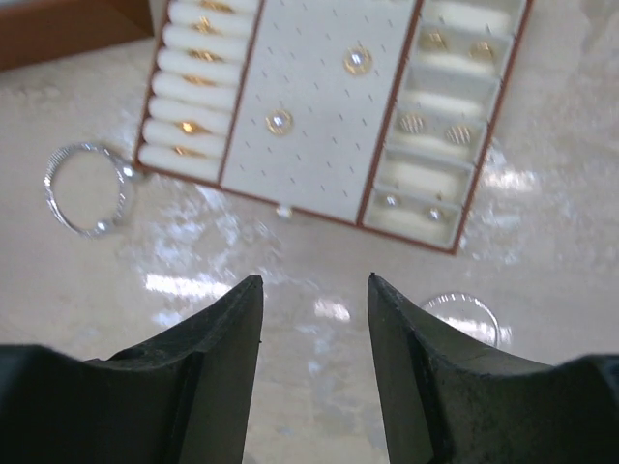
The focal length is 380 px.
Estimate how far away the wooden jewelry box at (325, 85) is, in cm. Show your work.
Actual size ~ 21.2 cm
Endpoints: (160, 45), (493, 127)
Apparent size = sqrt((493 - 160)**2 + (127 - 45)**2) = 343 px
Distance = focal length * actual size / apparent size = 380 * 21.2 / 343 = 23.5 cm
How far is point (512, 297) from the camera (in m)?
0.24
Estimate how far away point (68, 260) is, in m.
0.28
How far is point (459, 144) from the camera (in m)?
0.23
